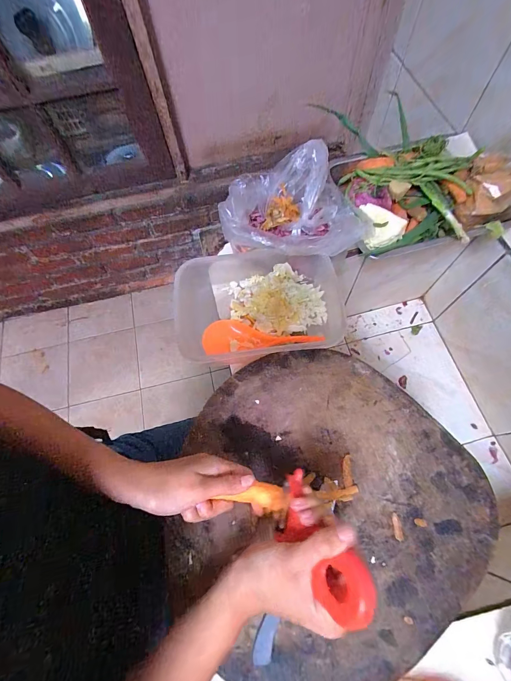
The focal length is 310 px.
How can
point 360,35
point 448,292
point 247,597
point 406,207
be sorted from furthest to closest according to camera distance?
point 360,35 > point 448,292 > point 406,207 > point 247,597

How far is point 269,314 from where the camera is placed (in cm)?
49.6

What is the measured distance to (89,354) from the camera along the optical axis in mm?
1341

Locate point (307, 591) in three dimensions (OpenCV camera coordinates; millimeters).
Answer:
(35, 170, 211)

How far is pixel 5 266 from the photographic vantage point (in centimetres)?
112.5

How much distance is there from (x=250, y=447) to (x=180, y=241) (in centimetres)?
102.7

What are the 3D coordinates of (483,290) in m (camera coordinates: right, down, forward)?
(0.471, -0.103, 0.644)

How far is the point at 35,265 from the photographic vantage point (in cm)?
116.2

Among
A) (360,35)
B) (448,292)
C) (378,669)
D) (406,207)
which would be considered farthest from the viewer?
(360,35)

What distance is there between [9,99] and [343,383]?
1.051 m

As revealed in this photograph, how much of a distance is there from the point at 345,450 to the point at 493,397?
1.660ft

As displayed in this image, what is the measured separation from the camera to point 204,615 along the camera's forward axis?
0.792 ft

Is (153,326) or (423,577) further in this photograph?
(153,326)

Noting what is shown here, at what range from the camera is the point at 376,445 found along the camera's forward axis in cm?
39.2

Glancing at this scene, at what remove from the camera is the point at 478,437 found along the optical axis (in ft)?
2.276

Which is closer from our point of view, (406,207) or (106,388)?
(406,207)

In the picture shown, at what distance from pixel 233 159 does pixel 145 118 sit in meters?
0.292

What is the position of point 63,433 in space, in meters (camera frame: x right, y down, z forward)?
(-0.178, 0.087, 0.290)

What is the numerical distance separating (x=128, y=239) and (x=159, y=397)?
0.622m

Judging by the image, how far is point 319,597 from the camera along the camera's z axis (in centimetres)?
20.6

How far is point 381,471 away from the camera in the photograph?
37.8 cm

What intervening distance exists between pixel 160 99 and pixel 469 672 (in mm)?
1206

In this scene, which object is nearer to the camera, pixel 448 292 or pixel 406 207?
pixel 406 207
